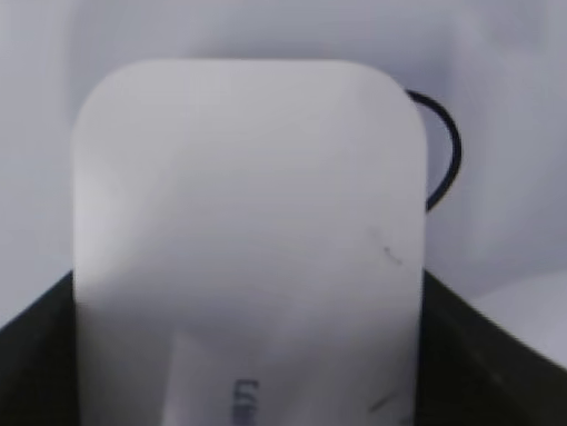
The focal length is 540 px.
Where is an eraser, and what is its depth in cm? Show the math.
Location: (248, 224)
Edges: (75, 263), (423, 263)
Span in the image = 423 − 75 = 348 px
Real span ≈ 6.2 cm
Distance = focal length × real span / span in the image = 540 × 6.2 / 348 = 9.6 cm
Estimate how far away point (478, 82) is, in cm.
12.2
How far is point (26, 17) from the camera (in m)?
0.125
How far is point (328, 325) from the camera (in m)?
0.097
